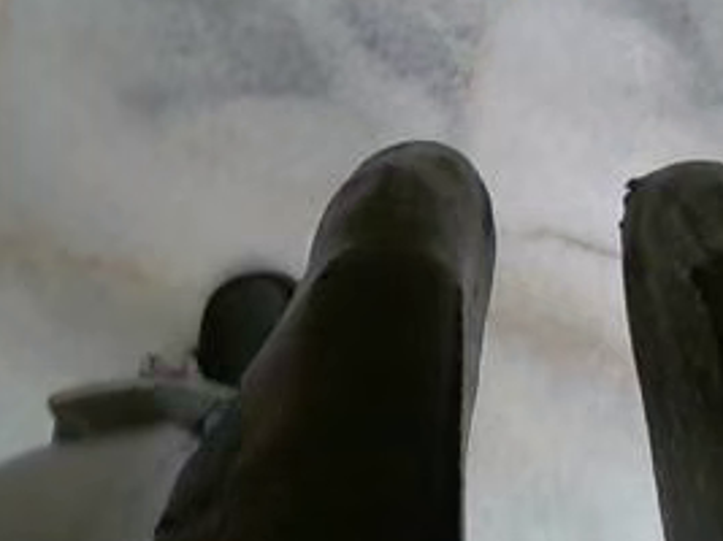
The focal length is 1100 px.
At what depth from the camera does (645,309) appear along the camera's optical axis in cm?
8.5

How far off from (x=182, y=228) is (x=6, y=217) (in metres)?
0.10

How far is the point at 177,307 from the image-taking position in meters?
0.66

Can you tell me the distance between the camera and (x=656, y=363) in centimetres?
8.1

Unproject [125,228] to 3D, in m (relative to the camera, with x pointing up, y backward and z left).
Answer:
(0.027, -0.658, 0.135)

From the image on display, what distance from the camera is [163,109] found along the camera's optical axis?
2.133 feet

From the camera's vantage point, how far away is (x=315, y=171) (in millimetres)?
653

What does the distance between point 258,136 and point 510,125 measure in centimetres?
15.0

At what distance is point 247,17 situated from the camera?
643 mm

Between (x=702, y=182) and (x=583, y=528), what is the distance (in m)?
0.63

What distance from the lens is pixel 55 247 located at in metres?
0.66

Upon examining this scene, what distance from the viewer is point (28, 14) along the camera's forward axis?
0.65 metres

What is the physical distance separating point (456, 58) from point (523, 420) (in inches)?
8.78

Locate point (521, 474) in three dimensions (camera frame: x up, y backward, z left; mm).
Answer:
(-122, -673, -97)

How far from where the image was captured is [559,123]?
2.129 ft

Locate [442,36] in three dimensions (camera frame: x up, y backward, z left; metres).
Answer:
(0.141, -0.643, -0.048)
